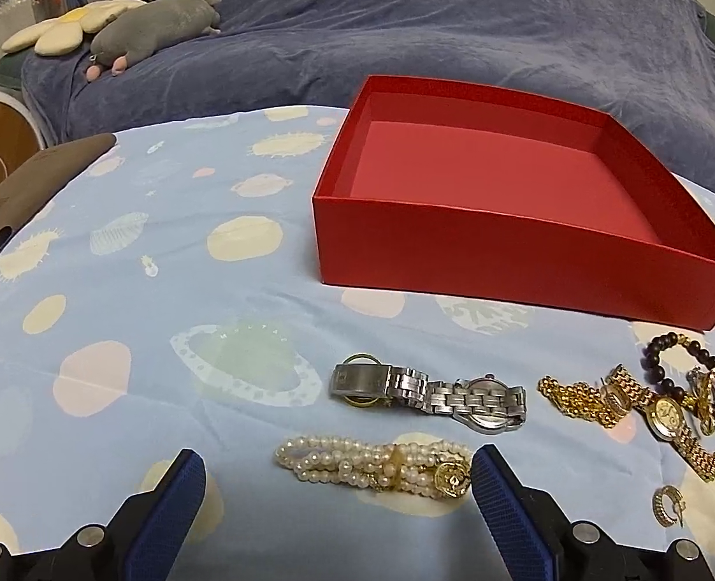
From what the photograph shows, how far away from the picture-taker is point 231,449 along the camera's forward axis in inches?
5.15

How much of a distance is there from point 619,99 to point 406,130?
70.2 centimetres

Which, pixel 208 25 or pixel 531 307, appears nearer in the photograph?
pixel 531 307

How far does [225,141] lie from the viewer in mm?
341

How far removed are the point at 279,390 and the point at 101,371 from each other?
0.090m

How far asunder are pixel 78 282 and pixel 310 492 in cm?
19.6

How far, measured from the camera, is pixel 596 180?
29.5 cm

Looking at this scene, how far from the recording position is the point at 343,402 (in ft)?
0.481

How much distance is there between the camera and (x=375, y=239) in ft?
0.564

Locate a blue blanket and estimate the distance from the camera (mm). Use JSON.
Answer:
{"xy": [434, 31], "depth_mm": 863}

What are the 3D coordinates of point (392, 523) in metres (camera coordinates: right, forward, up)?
(0.012, 0.112, -0.075)

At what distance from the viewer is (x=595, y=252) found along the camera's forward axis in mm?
156

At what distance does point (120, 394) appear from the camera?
5.77 inches

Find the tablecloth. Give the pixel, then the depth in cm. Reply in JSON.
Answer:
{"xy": [20, 369], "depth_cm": 15.5}

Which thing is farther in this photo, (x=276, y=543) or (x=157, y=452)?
(x=157, y=452)

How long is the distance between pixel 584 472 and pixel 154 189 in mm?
334

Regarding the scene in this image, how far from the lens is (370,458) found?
0.383 ft

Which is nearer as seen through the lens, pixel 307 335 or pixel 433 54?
pixel 307 335

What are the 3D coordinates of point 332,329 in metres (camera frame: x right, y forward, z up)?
(-0.011, 0.173, -0.017)
